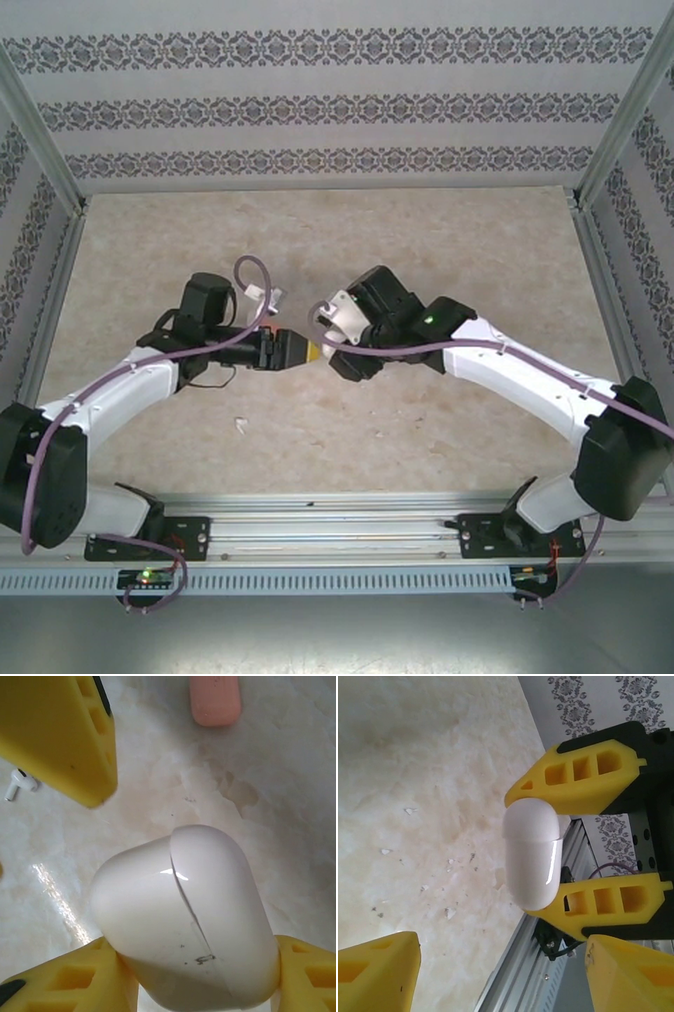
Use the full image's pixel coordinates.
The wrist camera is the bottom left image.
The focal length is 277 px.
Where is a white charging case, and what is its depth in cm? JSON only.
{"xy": [187, 921], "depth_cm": 6.2}
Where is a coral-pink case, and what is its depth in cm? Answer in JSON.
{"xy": [216, 700], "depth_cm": 24.2}
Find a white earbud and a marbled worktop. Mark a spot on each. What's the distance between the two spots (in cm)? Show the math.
White earbud: at (21, 782), depth ≈ 24.6 cm
Marbled worktop: at (314, 851), depth ≈ 24.6 cm
Offset across the image ≈ 27.1 cm
Depth offset = 24.6 - 24.6 = 0.0 cm
Straight-line distance = √(offset across the image² + depth offset²) = √(27.1² + 0.0²) = 27.1 cm
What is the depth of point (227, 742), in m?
0.26
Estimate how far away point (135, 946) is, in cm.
6.7
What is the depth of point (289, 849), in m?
0.25
